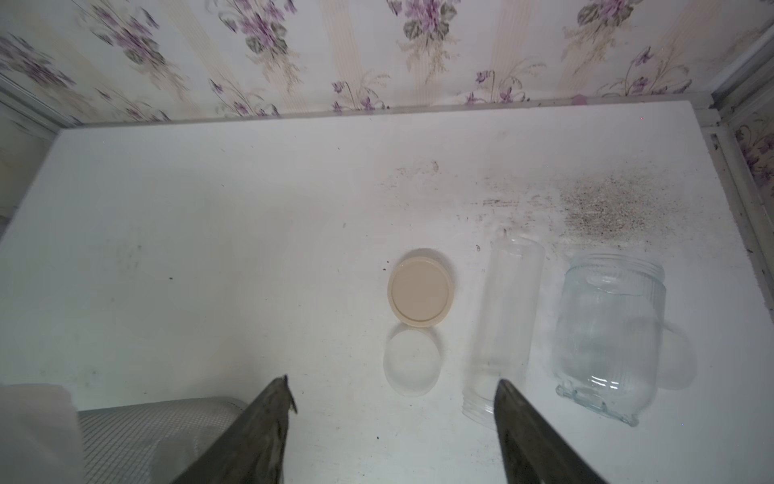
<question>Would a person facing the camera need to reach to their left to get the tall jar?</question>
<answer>yes</answer>
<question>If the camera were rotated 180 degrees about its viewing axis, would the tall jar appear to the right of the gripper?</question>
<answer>no</answer>
